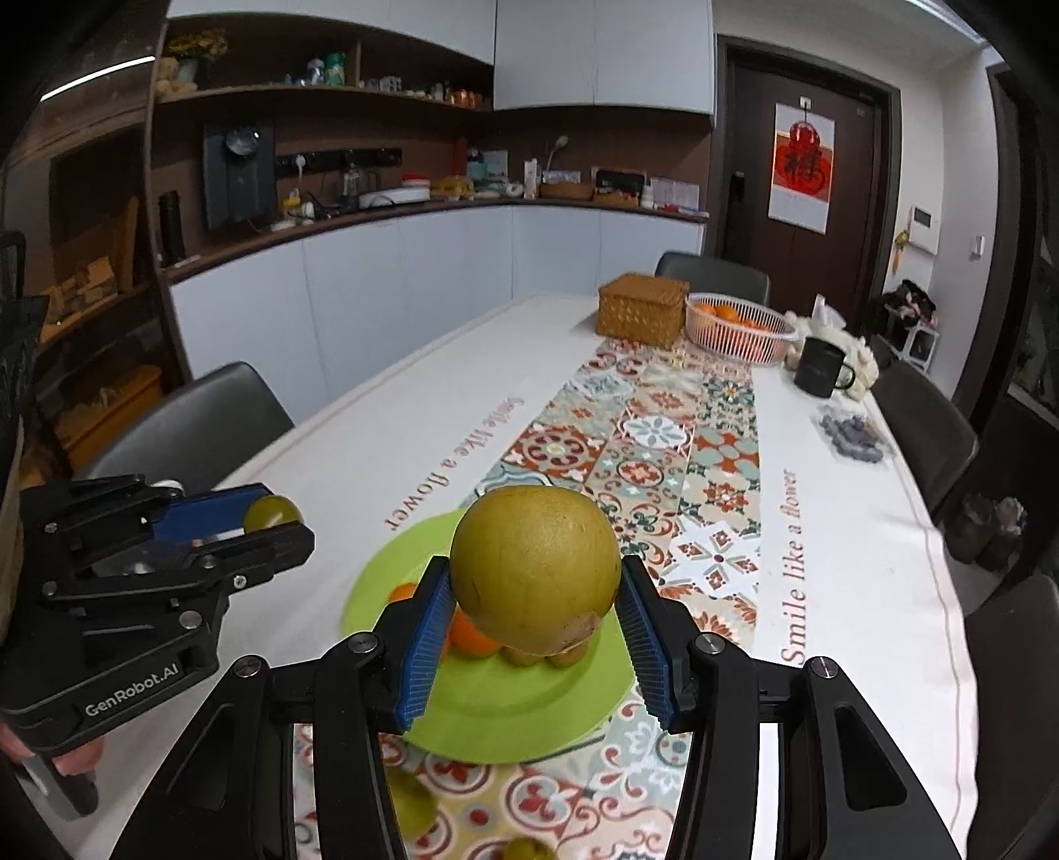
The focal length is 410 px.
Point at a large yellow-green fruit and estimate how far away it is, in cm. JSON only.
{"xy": [535, 559], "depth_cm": 9.8}
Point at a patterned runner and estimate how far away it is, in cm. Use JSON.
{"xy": [648, 431], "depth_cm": 50.7}
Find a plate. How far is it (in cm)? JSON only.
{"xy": [490, 712], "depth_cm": 22.5}
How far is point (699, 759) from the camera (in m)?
0.049
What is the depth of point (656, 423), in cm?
52.3
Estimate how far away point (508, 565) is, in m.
0.098
